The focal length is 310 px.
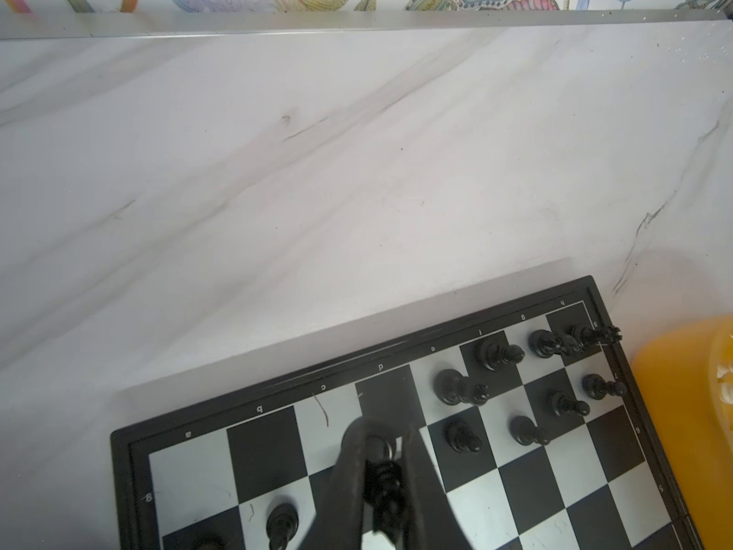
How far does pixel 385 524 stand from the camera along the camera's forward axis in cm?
7.7

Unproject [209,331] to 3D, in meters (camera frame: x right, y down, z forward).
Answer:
(-0.097, 0.033, 0.200)

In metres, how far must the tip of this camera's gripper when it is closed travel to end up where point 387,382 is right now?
0.094

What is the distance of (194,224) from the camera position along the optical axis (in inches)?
8.43

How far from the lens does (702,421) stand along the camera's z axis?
0.176m

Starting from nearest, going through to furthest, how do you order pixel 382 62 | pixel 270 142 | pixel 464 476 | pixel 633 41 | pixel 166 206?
pixel 464 476 → pixel 166 206 → pixel 270 142 → pixel 382 62 → pixel 633 41

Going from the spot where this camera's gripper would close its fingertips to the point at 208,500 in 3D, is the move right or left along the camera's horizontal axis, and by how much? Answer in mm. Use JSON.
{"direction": "left", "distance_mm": 84}

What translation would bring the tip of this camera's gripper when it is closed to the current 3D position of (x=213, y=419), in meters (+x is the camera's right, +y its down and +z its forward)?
(-0.085, 0.023, 0.076)

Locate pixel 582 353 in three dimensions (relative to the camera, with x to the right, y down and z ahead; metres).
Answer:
(0.154, 0.052, 0.212)

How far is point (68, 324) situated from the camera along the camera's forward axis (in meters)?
0.190

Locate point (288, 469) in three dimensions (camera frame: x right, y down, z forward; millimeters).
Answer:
(-41, 97, 171)

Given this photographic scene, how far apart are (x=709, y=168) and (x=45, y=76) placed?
0.594 meters

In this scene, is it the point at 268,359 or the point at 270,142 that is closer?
the point at 268,359

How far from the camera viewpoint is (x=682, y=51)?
0.344 meters

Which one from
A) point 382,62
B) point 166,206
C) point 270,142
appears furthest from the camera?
point 382,62

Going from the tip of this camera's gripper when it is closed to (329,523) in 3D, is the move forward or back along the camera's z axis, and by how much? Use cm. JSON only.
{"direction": "back", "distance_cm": 3.3}

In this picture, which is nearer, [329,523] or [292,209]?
[329,523]

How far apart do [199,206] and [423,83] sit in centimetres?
21.1

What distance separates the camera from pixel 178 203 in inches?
8.50

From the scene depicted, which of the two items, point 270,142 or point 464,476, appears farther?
point 270,142

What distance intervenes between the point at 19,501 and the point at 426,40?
1.334 ft

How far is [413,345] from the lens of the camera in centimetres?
19.4

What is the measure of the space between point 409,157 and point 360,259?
93 mm

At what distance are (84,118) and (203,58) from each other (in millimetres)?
91

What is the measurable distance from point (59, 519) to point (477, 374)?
0.771ft

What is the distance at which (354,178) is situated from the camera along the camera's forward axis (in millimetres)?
240

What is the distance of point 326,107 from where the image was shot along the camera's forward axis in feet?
0.824
